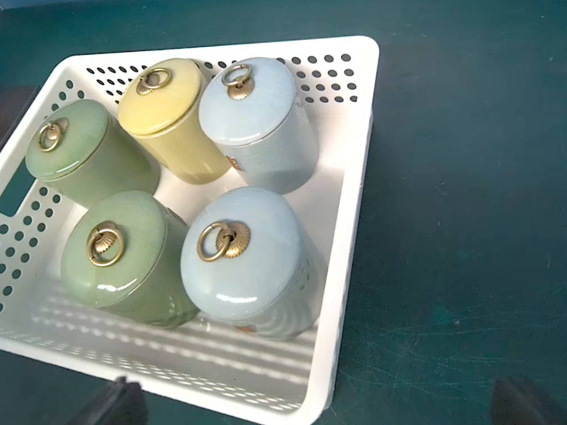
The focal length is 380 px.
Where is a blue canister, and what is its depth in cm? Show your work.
Pixel: (252, 113)
Opposite edges: (217, 145), (305, 111)
Size in the image = √((305 - 217)² + (145 - 111)²) = 94 px
Actual size ≈ 7.4 cm
Distance from the camera = focal length · actual size / size in the image = 380 · 7.4 / 94 = 29.9 cm
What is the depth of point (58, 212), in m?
0.392
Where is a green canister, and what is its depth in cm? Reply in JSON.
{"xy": [126, 241], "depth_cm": 25.7}
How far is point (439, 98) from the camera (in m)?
0.357
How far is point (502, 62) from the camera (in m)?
0.358
